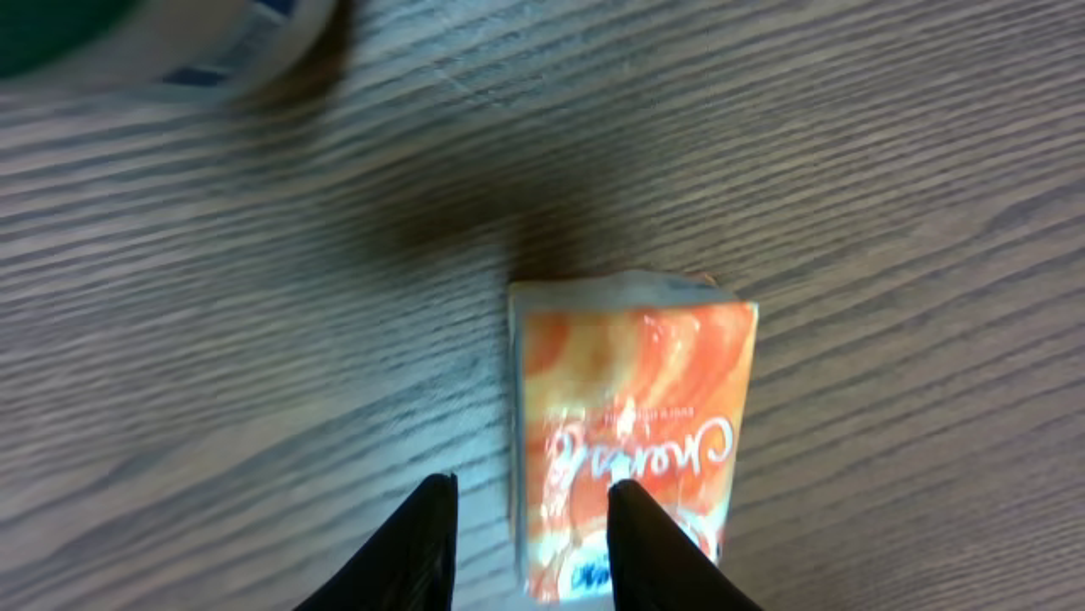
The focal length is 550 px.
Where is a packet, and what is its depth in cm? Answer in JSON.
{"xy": [634, 338], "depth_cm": 11.2}
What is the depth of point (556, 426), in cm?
11.5
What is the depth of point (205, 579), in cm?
14.7
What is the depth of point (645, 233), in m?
0.133
